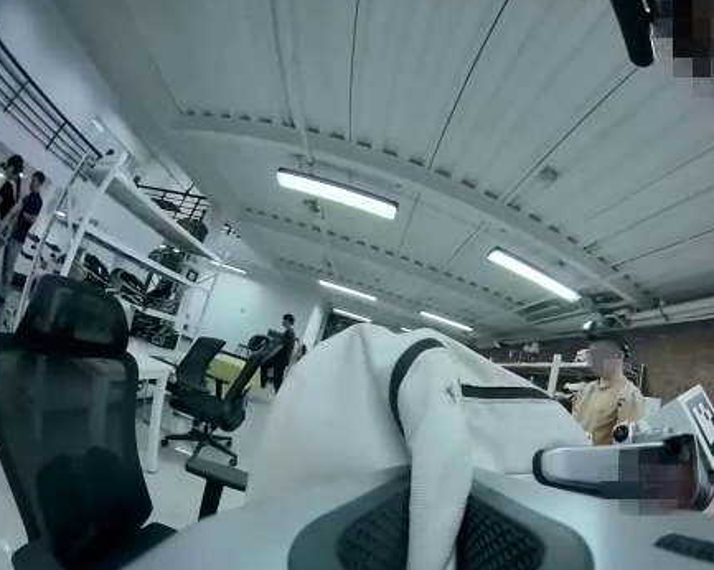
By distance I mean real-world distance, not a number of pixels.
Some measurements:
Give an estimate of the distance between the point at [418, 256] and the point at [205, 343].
Roughly 294.6 cm.

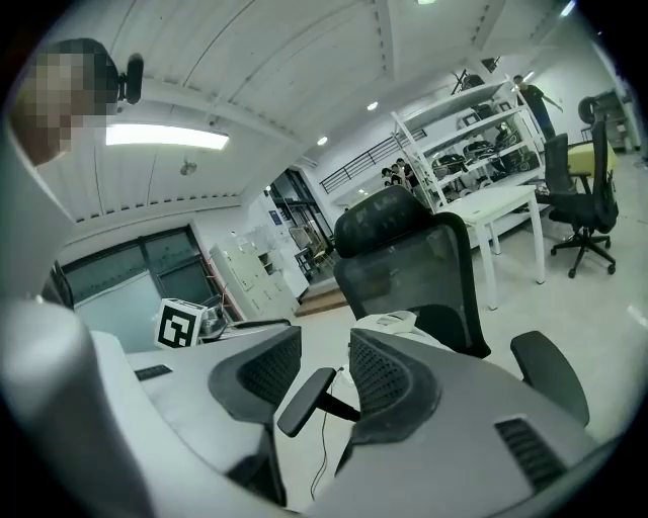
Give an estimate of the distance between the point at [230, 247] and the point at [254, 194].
Roughly 148.2 cm.

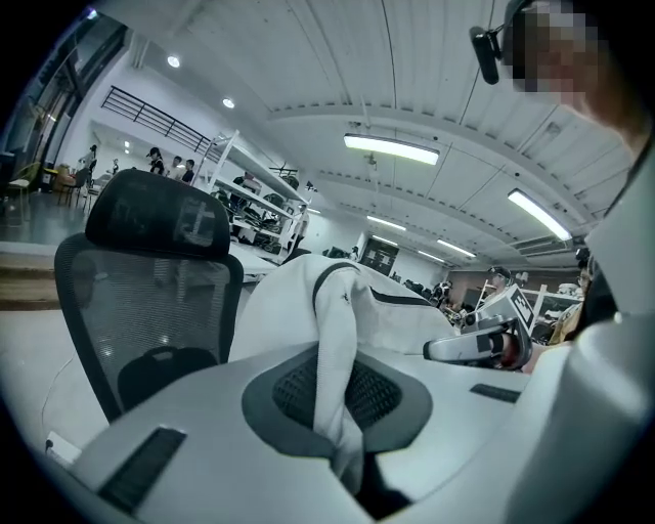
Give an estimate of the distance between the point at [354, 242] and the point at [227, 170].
Roughly 637.5 cm.

